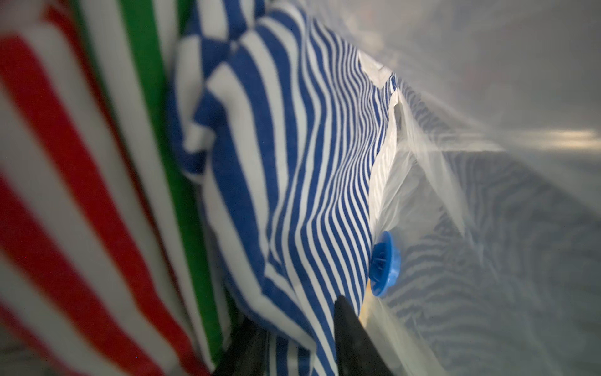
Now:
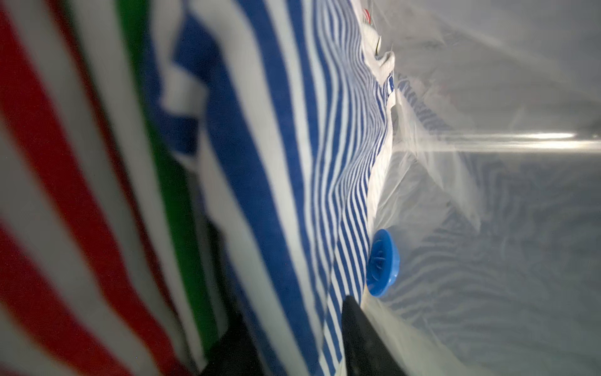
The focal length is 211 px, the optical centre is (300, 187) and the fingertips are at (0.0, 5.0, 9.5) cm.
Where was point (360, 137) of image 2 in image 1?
[346, 146]
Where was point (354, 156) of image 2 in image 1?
[341, 162]
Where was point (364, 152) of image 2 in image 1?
[355, 156]
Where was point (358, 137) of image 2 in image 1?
[344, 146]
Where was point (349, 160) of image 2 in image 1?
[336, 167]
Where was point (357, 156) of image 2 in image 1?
[346, 161]
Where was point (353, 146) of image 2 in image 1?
[339, 155]
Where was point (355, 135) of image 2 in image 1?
[341, 146]
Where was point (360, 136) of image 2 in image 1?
[346, 145]
